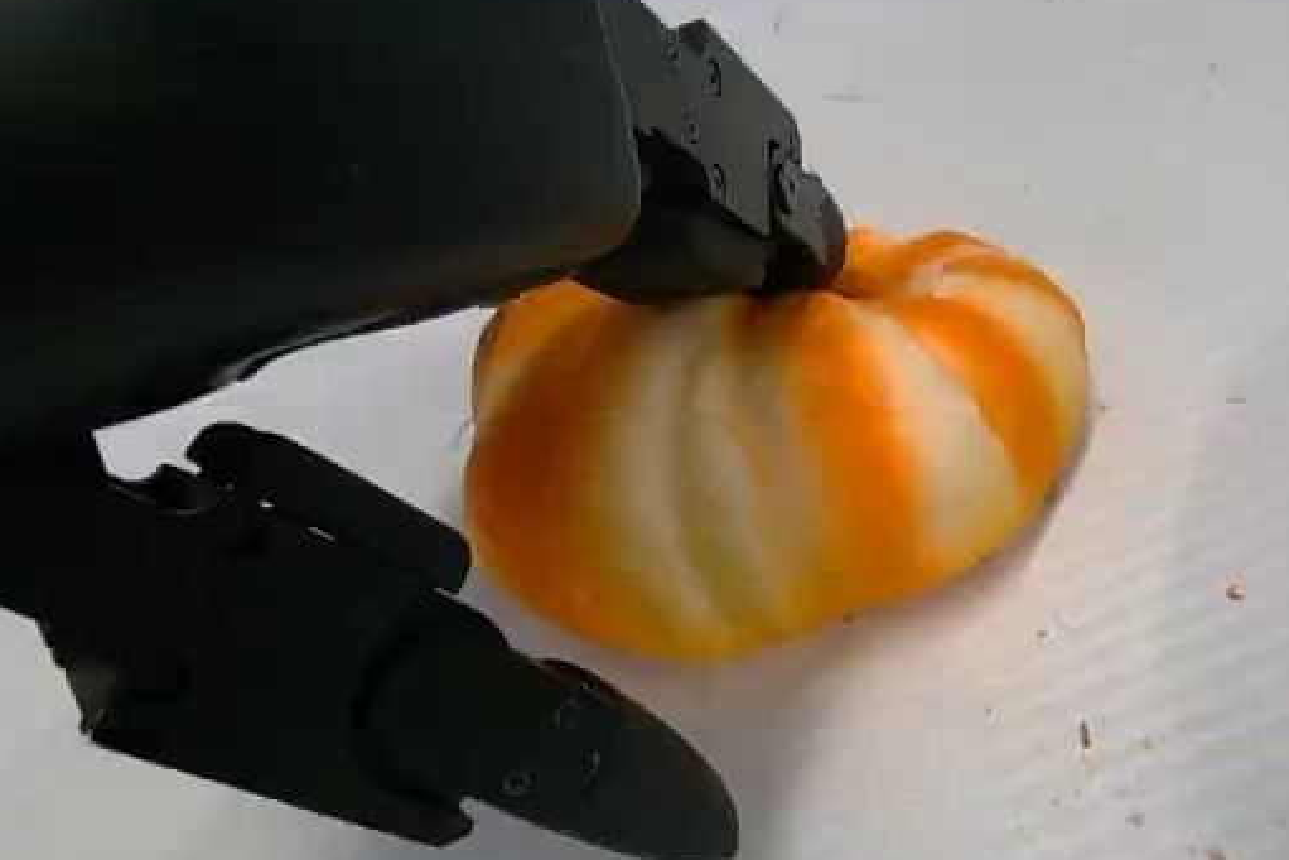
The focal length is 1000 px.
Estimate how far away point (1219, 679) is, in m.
0.149
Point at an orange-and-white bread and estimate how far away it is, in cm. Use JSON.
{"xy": [717, 475], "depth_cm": 14.8}
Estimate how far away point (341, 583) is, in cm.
8.9
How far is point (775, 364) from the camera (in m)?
0.148
